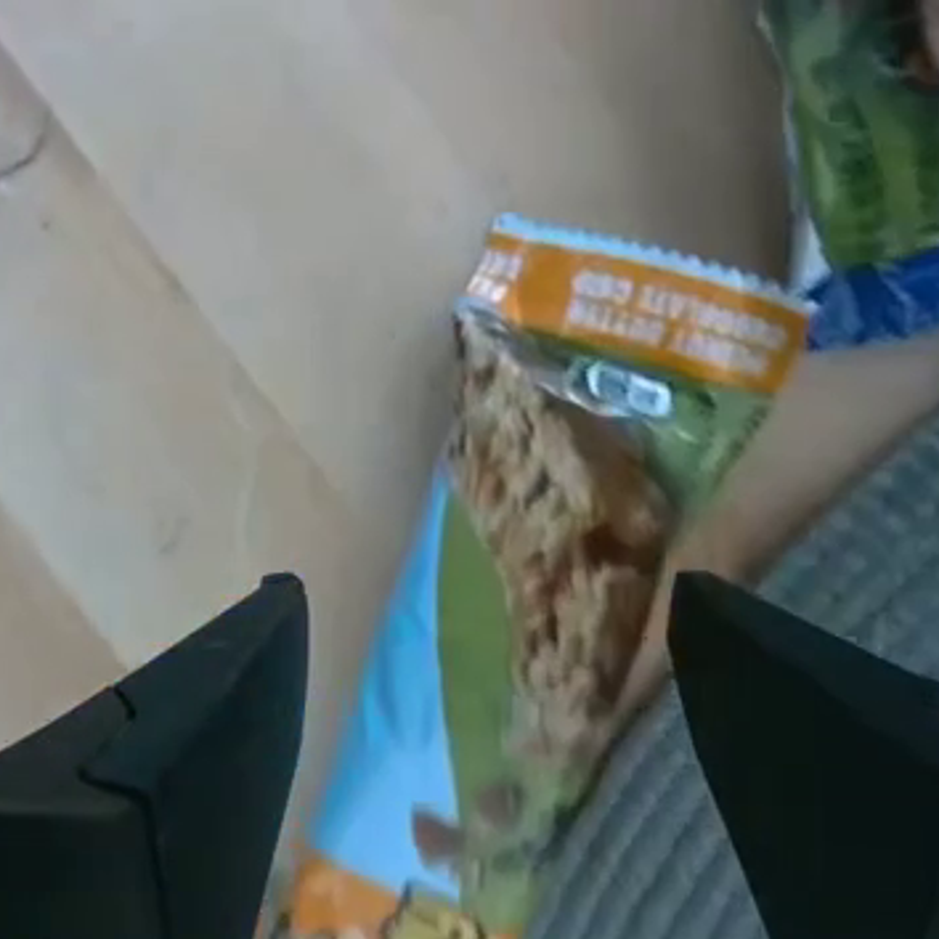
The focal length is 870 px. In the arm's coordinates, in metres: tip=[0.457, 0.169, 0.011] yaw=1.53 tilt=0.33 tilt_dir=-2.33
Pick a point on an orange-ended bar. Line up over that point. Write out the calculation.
Orange-ended bar: at (579, 505)
Spot straight below the gripper: (512, 621)
Error right in the picture ≈ 0.008 m
Error up in the picture ≈ 0.015 m
Picture right, in the arm's axes = (cos(yaw), sin(yaw)) = (cos(1.53), sin(1.53)) = (0.041, 0.999)
Picture up, in the arm's axes = (-sin(yaw), cos(yaw)) = (-0.999, 0.041)
Move = error right * picture right + error up * picture up = 0.008 * (0.041, 0.999) + 0.015 * (-0.999, 0.041) = (-0.015, 0.009) m
Target = tip + move = (0.457, 0.169) + (-0.015, 0.009) = (0.442, 0.178) m
Distance to move = sqrt((-0.015)^2 + 0.009^2) = 0.017 m
Lined up to begin with (within 0.02 m)? 0.017 < 0.02, so yes
